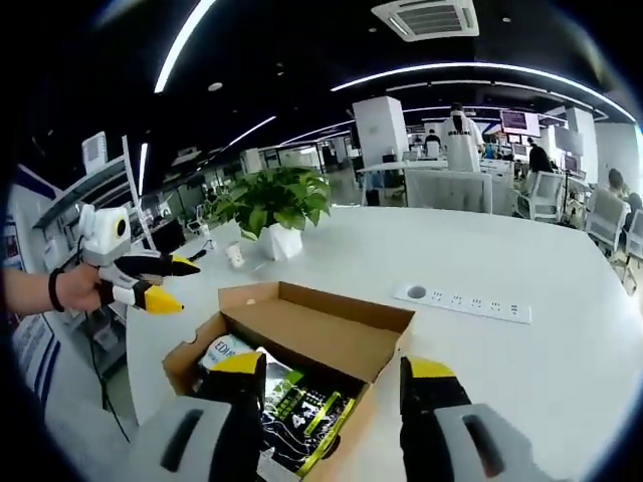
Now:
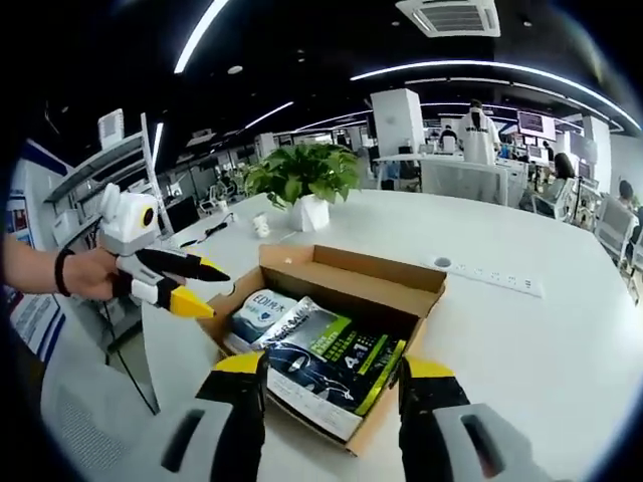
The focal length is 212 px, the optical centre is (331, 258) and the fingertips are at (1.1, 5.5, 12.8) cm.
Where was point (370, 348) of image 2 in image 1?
[318, 407]
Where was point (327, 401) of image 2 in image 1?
[271, 459]
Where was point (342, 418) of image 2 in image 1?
[283, 476]
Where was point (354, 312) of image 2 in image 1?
[307, 365]
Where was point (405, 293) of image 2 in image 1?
[368, 337]
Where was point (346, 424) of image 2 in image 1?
[287, 481]
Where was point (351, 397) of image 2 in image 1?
[294, 457]
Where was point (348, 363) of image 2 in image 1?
[294, 422]
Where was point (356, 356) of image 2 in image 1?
[303, 416]
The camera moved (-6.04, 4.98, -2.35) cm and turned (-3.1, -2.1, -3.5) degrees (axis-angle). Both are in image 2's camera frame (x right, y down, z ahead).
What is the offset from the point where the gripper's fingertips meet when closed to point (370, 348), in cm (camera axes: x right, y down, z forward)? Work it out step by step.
Same point in image 1: (318, 407)
Lens distortion: too large to triangulate
Estimated depth ~ 22.3 cm
Right of the camera ~ 4.4 cm
Down from the camera ~ 10.2 cm
From the fingertips = (right, down, depth) - fingertips = (4.4, 10.2, 22.3) - (1.1, 5.5, 12.8) = (3.3, 4.7, 9.5) cm
Between the fingers? no
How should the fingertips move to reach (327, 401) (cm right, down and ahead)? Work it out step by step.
Same point in image 1: (271, 459)
Lens distortion: too large to triangulate
Estimated depth ~ 16.5 cm
Right of the camera ~ -0.4 cm
Down from the camera ~ 13.3 cm
From the fingertips = (right, down, depth) - fingertips = (-0.4, 13.3, 16.5) - (1.1, 5.5, 12.8) = (-1.5, 7.8, 3.7) cm
Between the fingers? no
